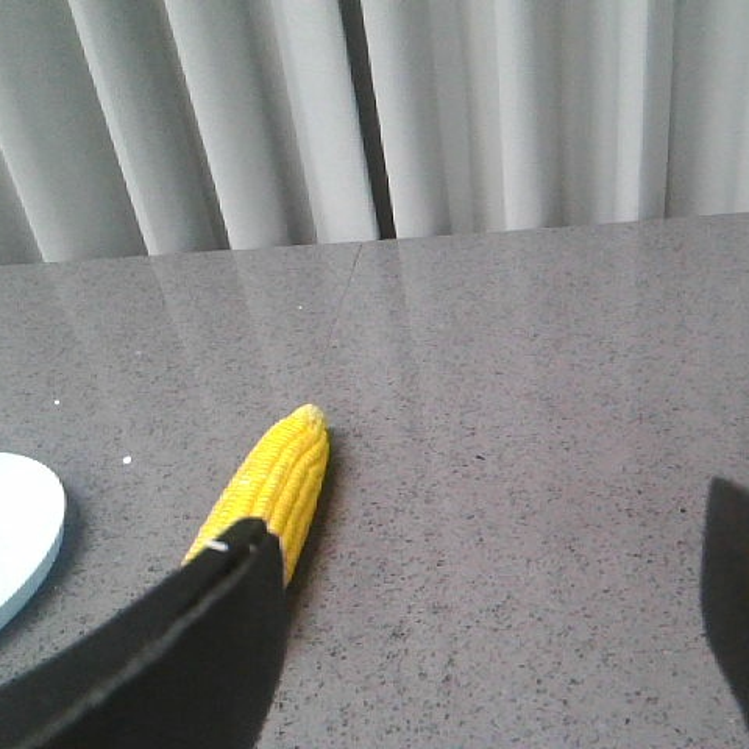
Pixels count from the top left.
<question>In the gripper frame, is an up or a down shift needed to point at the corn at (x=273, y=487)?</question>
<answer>down</answer>
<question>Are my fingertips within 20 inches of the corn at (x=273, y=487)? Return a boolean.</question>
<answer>true</answer>
